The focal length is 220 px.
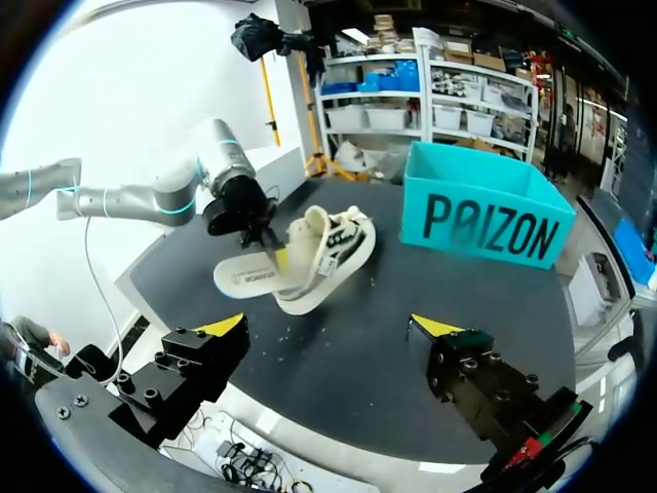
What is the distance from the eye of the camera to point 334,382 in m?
0.26

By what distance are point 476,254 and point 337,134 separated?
2.52 m

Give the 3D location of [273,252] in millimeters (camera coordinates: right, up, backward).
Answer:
(-87, -12, -323)

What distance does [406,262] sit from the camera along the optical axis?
16.24 inches

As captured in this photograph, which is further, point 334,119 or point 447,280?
point 334,119

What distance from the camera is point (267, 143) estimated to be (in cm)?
202.6

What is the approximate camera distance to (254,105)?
1707 mm

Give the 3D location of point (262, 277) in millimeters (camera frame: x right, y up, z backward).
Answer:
(-100, -49, -306)

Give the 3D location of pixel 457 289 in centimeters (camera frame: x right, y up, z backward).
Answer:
(23.0, -8.2, -34.0)

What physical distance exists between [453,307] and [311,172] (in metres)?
2.34

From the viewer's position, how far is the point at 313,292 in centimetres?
34.5

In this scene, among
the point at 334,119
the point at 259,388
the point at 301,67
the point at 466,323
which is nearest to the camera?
the point at 259,388

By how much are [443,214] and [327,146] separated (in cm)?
246.2

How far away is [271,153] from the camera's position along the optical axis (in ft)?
2.38

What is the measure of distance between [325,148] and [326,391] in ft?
8.79

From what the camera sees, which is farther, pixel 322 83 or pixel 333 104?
pixel 333 104

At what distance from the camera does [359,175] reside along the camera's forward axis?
235.2cm

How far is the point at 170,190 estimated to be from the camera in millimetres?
300

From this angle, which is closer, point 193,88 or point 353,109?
point 193,88

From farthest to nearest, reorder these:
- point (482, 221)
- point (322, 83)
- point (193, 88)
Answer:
point (322, 83) → point (193, 88) → point (482, 221)

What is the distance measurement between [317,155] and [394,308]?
221.0 cm

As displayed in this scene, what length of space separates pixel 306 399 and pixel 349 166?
2.61 metres

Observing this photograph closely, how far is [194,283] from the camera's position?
0.44 meters
